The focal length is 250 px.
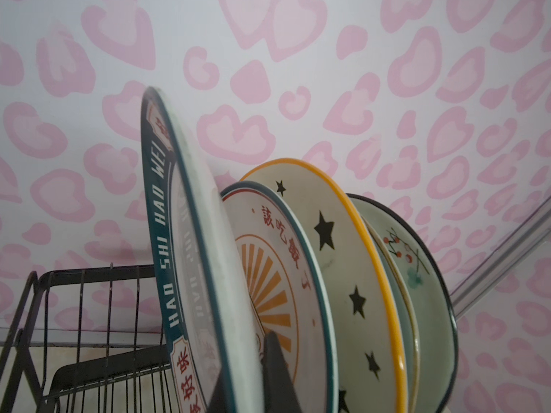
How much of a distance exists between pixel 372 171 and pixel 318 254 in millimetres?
284

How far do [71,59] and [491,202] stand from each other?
25.83 inches

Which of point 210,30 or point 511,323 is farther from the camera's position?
point 511,323

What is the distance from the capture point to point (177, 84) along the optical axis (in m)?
0.263

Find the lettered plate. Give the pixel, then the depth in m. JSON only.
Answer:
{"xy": [164, 231], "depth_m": 0.193}

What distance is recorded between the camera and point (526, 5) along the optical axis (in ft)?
1.065

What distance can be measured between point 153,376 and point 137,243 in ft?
0.651

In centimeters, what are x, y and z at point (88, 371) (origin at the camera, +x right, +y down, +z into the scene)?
(-25.1, 20.6, 29.9)

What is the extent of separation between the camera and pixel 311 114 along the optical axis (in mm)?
321

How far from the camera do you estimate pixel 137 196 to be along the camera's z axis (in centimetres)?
31.1

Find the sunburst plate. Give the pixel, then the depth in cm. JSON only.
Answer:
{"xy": [282, 277], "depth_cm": 14.8}

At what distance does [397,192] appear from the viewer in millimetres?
421

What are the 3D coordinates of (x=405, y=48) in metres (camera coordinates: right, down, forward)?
(0.154, -0.178, 0.313)

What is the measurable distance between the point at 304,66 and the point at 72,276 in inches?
12.51

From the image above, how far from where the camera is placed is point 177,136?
0.255ft

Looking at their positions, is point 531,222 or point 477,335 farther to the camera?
point 477,335

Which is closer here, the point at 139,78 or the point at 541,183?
the point at 139,78

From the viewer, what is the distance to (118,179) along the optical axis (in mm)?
294

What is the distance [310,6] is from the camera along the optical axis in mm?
265
